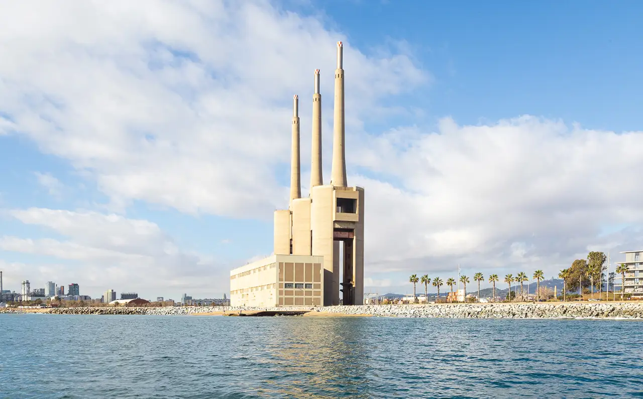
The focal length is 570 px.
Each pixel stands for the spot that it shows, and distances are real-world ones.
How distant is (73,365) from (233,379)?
1531 cm

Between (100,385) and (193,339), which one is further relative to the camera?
(193,339)

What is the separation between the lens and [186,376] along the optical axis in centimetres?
3478

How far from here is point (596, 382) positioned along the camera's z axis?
31938mm

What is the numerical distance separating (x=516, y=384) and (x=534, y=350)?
691 inches

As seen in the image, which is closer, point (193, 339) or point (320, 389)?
point (320, 389)

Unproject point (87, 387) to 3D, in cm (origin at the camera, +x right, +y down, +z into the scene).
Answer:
(-1300, 1041, 3159)

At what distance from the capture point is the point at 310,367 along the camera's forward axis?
124 ft

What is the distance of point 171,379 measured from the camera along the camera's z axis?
33594 mm

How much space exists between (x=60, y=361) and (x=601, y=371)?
3883 cm

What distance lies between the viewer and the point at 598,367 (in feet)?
124

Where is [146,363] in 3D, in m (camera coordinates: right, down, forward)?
(-12.74, 11.93, 41.44)

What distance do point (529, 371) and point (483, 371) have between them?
2934 mm

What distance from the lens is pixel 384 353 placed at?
4656cm

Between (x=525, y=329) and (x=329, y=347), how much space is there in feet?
108

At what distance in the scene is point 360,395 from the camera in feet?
92.9

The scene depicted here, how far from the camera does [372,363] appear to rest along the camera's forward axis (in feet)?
132

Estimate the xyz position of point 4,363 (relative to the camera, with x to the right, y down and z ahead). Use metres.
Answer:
(-24.33, 12.60, 43.75)

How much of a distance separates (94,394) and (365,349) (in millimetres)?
25264

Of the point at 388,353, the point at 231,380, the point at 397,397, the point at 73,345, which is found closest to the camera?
the point at 397,397

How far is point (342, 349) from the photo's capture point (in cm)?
4900

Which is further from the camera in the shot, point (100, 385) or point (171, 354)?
point (171, 354)

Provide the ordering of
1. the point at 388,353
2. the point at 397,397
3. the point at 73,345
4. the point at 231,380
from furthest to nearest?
the point at 73,345, the point at 388,353, the point at 231,380, the point at 397,397
